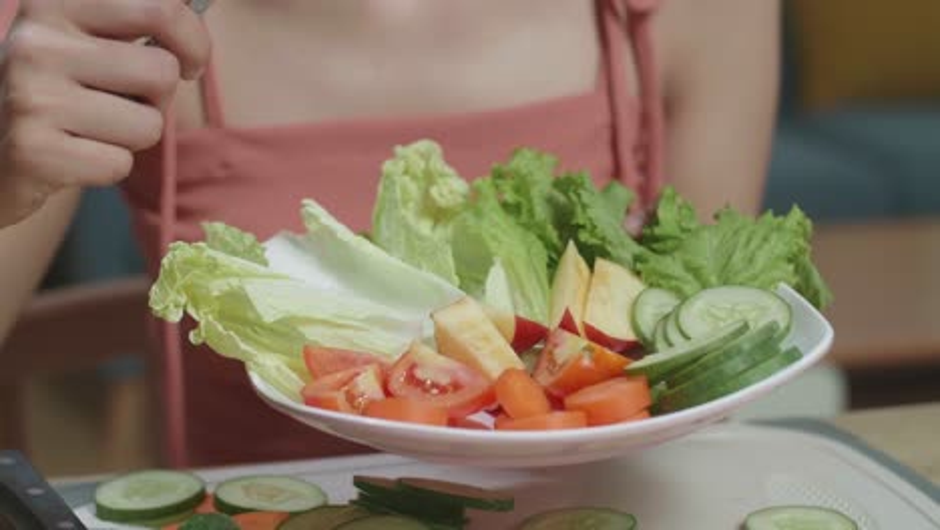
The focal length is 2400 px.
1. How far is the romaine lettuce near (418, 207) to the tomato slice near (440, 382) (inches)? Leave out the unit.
6.2
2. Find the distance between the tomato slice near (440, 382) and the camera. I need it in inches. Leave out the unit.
40.1
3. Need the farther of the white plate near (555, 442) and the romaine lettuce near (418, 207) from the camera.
romaine lettuce
